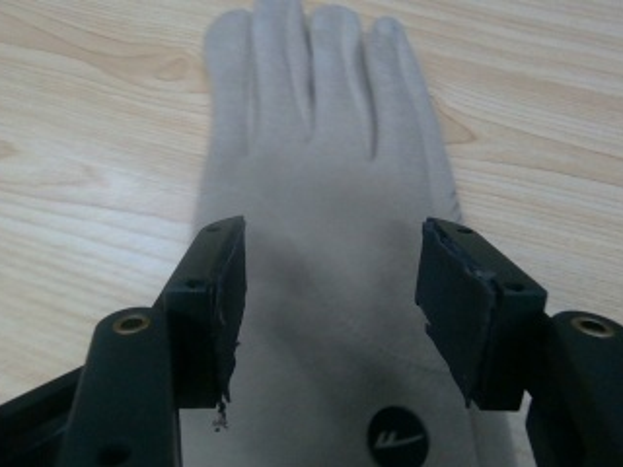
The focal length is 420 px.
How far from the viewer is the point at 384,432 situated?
92mm

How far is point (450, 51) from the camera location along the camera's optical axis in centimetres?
18.8

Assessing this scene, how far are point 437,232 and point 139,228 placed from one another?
97mm

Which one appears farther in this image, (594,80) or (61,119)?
(594,80)

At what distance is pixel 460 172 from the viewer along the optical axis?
0.158 m

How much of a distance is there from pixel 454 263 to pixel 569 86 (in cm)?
14.2

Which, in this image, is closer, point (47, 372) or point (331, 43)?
point (47, 372)

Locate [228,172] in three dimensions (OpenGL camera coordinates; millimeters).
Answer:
(-29, 21, -145)

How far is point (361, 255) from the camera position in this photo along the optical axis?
0.385ft

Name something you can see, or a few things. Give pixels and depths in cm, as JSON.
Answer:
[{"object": "small round logo", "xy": [400, 438], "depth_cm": 9.1}]

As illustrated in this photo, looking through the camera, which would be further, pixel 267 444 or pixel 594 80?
pixel 594 80

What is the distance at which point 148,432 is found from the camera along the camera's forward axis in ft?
0.155

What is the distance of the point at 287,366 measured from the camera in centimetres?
9.6

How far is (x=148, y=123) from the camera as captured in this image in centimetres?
16.2

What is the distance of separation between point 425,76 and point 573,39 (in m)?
0.075

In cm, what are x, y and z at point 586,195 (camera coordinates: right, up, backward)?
(9.9, 1.4, -15.6)

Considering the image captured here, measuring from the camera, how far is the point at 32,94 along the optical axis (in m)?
0.166
